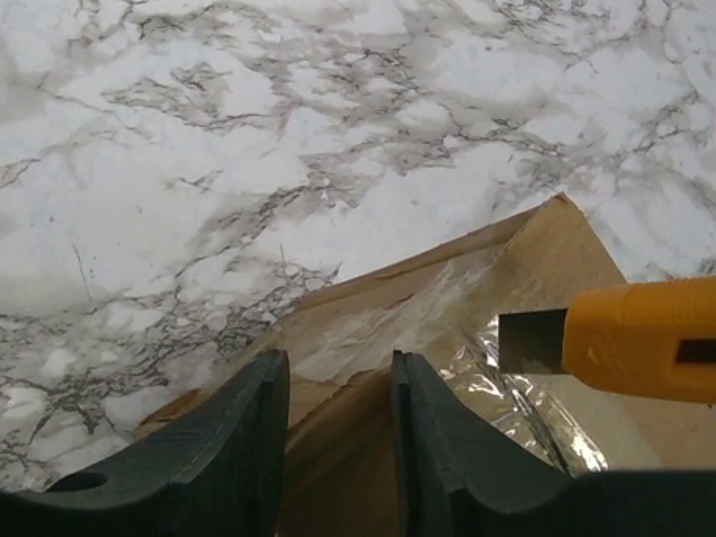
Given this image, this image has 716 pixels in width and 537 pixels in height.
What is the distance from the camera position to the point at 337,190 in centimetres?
39.5

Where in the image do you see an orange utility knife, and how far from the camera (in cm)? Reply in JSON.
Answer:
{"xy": [707, 354], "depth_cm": 10.1}

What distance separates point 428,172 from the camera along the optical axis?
16.89 inches

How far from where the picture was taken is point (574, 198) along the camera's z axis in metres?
0.487

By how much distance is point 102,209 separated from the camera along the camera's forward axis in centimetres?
33.0

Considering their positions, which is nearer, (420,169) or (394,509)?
(394,509)

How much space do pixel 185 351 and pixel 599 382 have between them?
0.849 ft

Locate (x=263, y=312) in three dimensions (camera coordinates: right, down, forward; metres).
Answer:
(-0.055, 0.026, 0.357)

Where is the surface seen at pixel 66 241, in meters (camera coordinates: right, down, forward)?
(-0.151, -0.014, 0.319)

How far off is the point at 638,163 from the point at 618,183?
0.037 meters

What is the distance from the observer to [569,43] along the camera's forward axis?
52.1 centimetres

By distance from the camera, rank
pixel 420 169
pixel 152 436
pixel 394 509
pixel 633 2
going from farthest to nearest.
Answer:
pixel 633 2, pixel 420 169, pixel 394 509, pixel 152 436

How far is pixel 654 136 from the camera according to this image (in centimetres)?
54.6

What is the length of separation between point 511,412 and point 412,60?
1.096ft

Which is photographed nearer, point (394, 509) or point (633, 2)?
point (394, 509)

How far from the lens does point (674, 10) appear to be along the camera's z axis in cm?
59.9

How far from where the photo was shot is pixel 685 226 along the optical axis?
542 millimetres

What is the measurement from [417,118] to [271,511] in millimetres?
351
